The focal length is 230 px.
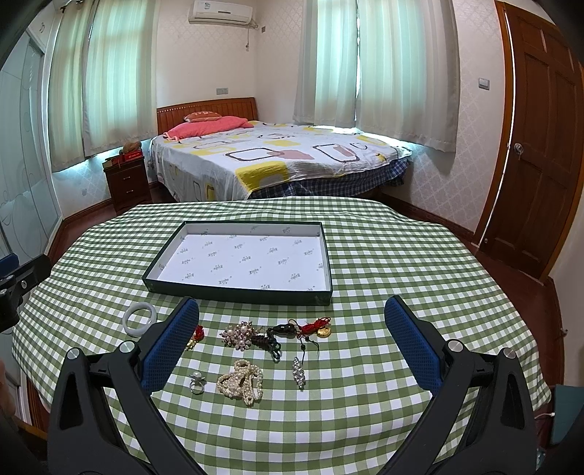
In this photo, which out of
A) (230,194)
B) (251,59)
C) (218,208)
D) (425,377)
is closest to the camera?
(425,377)

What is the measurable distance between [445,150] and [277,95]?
2027 millimetres

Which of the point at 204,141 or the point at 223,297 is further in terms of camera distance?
the point at 204,141

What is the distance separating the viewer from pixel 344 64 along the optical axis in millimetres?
1501

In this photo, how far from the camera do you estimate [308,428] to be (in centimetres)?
18.2

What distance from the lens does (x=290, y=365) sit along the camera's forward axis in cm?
25.6

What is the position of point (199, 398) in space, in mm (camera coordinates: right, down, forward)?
(-113, 199, 205)

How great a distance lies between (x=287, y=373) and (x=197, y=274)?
25.1 cm

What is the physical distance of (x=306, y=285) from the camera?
0.382m

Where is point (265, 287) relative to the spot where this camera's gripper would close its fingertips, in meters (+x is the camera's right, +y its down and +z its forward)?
(-0.047, 0.052, 0.246)

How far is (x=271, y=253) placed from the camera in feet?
1.510

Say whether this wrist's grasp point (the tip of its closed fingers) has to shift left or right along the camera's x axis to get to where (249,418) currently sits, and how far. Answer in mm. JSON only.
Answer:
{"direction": "left", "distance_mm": 50}

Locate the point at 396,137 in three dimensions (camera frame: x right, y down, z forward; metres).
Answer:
(0.797, -0.753, 1.478)

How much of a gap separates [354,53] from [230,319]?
6.995 feet

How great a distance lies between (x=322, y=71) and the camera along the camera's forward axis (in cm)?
168.2

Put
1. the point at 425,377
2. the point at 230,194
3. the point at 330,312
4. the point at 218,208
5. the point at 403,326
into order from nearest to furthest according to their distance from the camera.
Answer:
the point at 425,377, the point at 403,326, the point at 330,312, the point at 218,208, the point at 230,194

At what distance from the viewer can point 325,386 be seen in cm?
23.0

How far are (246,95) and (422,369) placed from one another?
328.4 centimetres

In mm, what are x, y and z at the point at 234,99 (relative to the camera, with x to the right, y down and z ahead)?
(-752, -1782, 2502)

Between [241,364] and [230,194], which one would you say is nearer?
[241,364]

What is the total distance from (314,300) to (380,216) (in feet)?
1.388

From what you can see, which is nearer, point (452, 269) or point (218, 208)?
point (452, 269)

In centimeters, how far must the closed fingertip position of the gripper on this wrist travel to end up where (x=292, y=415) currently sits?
18.1

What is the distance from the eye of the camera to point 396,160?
1.421m

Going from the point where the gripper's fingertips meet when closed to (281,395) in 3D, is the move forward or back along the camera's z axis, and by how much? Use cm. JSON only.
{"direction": "forward", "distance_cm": 9.0}

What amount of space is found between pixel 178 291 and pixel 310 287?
228 millimetres

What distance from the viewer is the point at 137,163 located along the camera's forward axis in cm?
176.4
